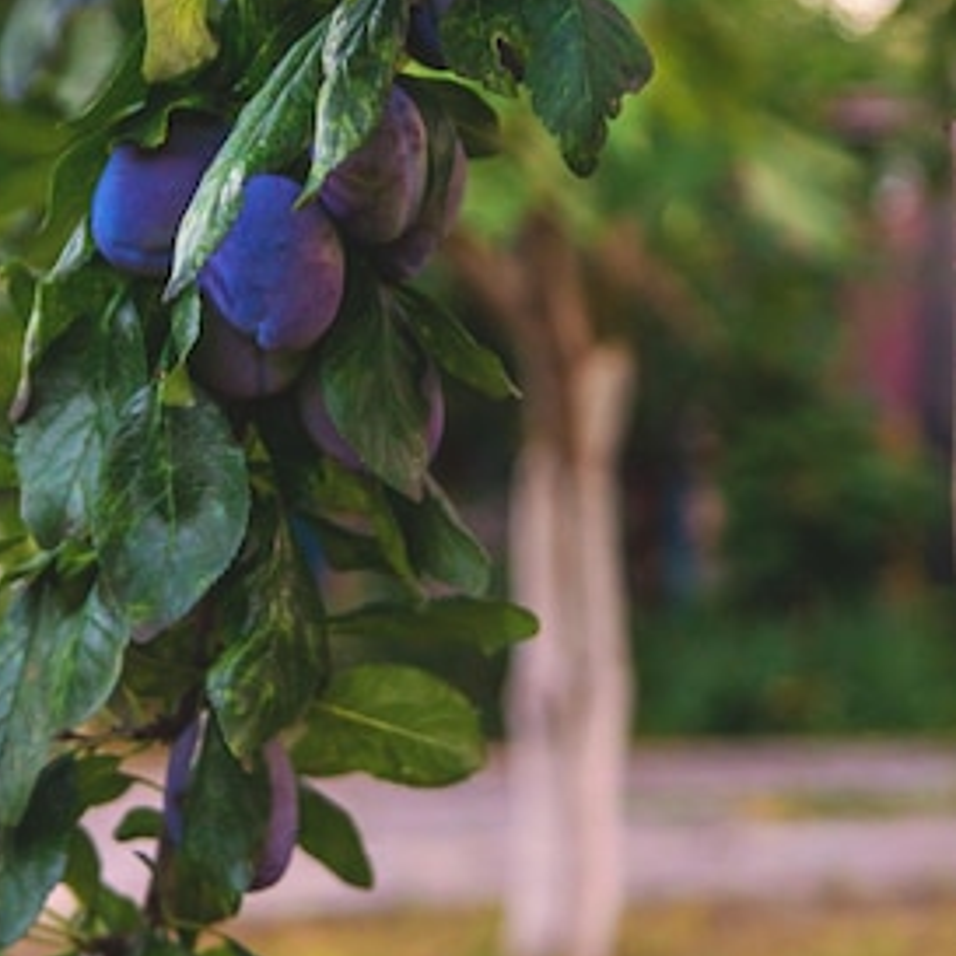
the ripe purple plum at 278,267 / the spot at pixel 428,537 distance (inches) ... 4.3
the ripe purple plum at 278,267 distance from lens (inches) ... 34.4
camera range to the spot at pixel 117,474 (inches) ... 34.3
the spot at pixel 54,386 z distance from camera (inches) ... 35.3
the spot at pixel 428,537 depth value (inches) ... 37.5
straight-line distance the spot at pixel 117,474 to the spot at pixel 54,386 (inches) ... 1.4
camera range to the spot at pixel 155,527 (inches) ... 34.1
